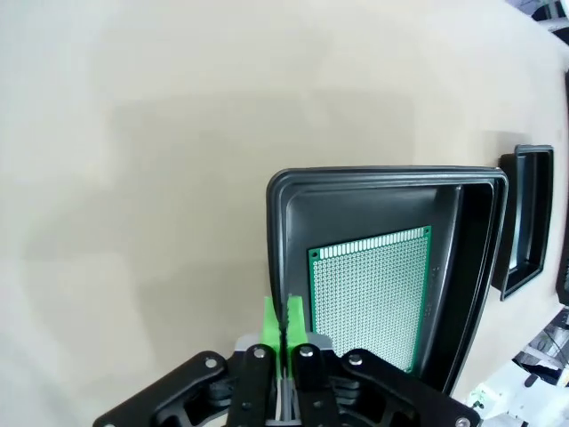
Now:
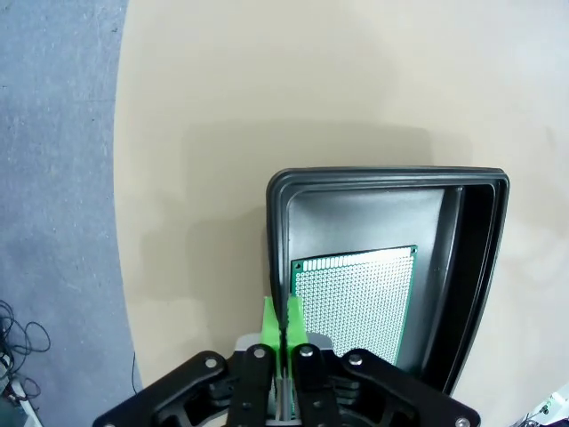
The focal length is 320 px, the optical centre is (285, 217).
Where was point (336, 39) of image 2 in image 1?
out of view
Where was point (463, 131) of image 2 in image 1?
[35, 199]
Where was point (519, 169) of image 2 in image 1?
[141, 211]
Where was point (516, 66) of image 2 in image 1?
[115, 84]
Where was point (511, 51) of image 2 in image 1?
[107, 68]
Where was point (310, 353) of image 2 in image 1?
on the gripper
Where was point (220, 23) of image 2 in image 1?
out of view
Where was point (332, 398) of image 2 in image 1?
on the gripper
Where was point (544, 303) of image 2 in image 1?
hidden
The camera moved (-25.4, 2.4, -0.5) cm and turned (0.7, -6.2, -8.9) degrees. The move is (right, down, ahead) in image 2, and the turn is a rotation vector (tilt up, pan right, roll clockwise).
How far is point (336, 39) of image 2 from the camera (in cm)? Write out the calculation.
Match in image 1: out of view, so can't triangulate
Depth by eye ≈ 15.0 cm
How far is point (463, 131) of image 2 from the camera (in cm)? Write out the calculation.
Match in image 1: (35, 199)
Lens distortion: too large to triangulate
Depth by eye ≈ 18.2 cm
